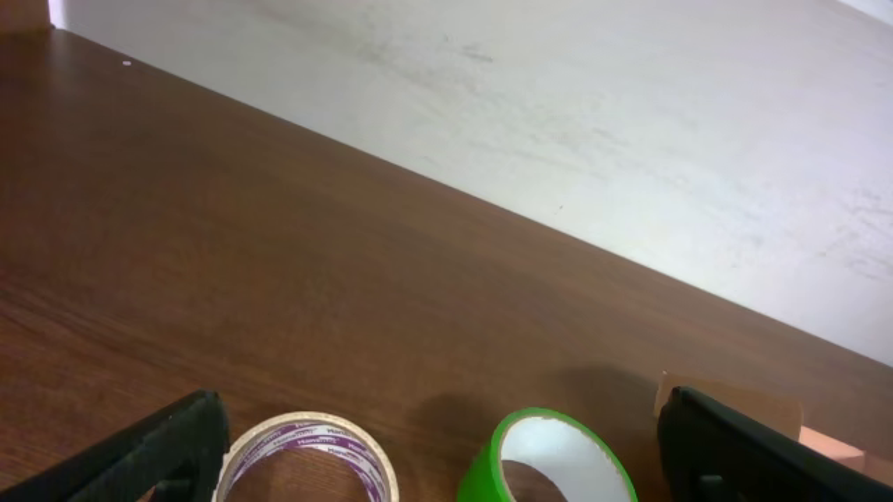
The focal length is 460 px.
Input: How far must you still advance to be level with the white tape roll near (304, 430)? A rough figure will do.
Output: approx. 11 cm
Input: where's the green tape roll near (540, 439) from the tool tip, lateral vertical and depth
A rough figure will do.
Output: right: 6 cm / down: 16 cm / forward: 13 cm
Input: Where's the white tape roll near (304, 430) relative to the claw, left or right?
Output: left
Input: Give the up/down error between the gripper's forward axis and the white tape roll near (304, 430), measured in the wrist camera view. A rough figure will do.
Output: down: 12 cm
